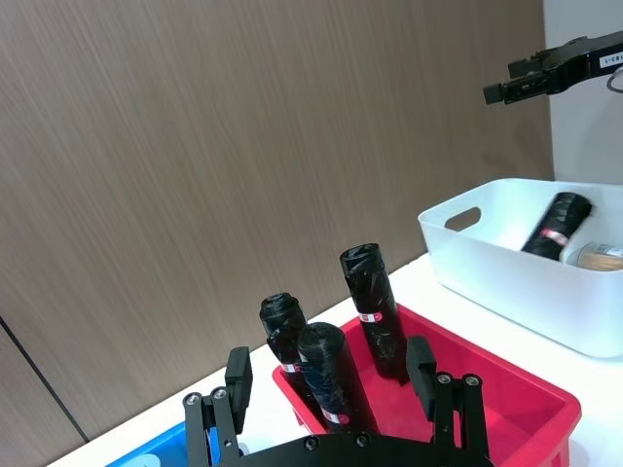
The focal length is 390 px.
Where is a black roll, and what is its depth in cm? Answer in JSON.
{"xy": [329, 370], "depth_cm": 29.6}
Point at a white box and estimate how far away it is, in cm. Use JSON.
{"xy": [569, 304], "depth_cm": 37.9}
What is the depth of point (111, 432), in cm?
52.4
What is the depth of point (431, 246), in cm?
57.0
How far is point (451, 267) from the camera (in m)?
0.55
